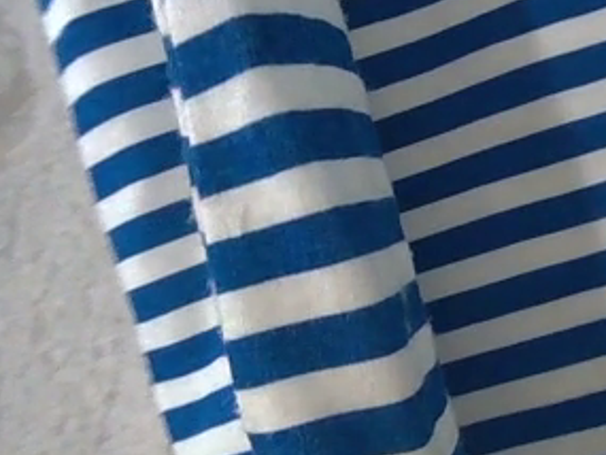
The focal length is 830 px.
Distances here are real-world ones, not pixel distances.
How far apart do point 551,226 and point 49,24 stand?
0.080 meters

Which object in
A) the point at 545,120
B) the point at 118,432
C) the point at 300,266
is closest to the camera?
the point at 300,266

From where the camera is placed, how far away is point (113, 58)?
0.127 m

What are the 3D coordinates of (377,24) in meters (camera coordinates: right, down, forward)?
(0.011, -0.030, 0.125)

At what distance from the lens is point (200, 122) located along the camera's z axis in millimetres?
95

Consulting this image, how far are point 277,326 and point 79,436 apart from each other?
6.8 centimetres

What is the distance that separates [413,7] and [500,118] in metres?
0.021

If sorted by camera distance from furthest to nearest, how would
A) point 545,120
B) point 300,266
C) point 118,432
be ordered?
point 118,432, point 545,120, point 300,266

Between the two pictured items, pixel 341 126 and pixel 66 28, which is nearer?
pixel 341 126

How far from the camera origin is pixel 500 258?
0.118 metres

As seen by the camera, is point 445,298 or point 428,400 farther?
point 445,298

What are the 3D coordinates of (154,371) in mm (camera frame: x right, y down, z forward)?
(-22, 22, 127)

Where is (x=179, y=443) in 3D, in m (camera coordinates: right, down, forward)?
(-0.018, 0.032, 0.125)

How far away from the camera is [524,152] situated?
0.117 meters

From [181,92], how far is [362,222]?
0.082 ft

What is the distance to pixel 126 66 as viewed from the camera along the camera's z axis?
0.126 metres

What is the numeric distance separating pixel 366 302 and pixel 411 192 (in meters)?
0.037

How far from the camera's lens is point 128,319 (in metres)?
0.140

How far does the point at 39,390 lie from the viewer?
0.476ft

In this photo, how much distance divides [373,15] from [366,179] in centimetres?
3.9

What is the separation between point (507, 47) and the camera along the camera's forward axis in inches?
4.67

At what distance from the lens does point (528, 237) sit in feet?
0.382

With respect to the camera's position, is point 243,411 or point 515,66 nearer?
point 243,411
